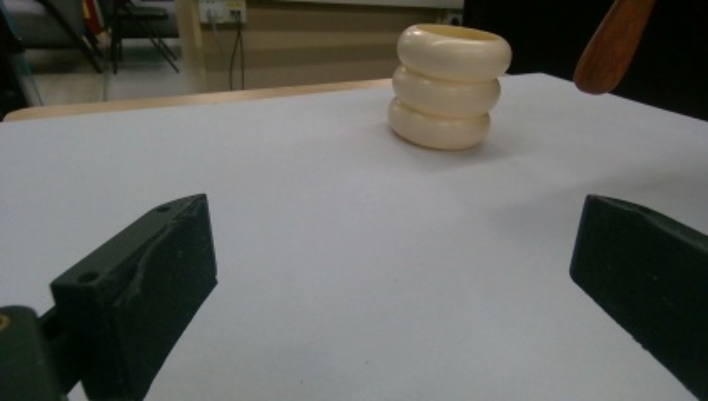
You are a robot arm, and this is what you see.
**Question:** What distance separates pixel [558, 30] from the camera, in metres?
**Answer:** 0.987 m

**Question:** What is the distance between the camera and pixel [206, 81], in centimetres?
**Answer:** 147.1 cm

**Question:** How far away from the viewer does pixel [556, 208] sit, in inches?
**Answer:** 11.0 in

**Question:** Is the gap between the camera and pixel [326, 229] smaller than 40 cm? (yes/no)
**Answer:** yes

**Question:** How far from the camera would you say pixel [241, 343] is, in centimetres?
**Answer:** 16.0 cm

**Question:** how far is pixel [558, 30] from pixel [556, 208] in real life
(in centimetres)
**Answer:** 94.1 cm

